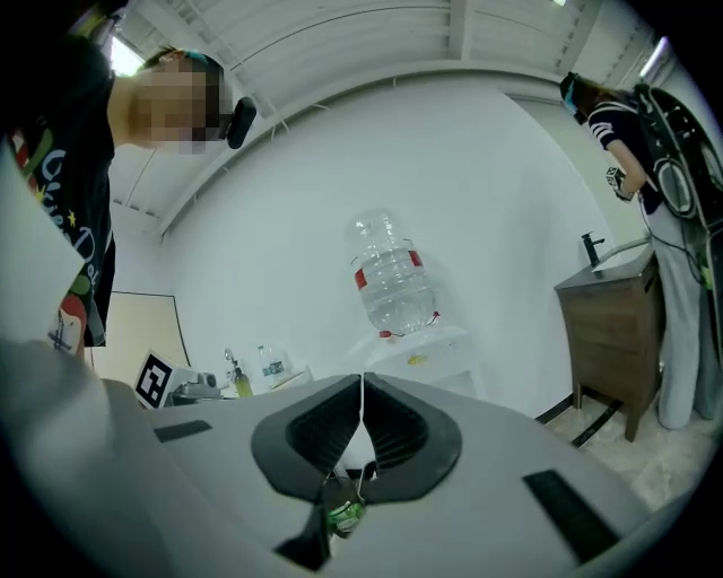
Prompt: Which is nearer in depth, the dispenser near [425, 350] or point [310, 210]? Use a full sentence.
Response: Of the dispenser near [425, 350] and point [310, 210], nearest the camera position is the dispenser near [425, 350].

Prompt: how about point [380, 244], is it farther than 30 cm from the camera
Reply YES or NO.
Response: YES

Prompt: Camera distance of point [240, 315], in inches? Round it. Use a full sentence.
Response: Relative to the camera, point [240, 315] sits at a depth of 41 in.

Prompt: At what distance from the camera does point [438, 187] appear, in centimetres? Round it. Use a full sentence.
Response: Along the camera's viewing axis, point [438, 187] is 80 cm out.

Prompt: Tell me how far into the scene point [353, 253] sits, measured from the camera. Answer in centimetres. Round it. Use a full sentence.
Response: The camera is separated from point [353, 253] by 57 cm.

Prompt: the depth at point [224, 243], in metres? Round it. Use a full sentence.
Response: Seen from the camera, point [224, 243] lies at a depth of 1.18 m.

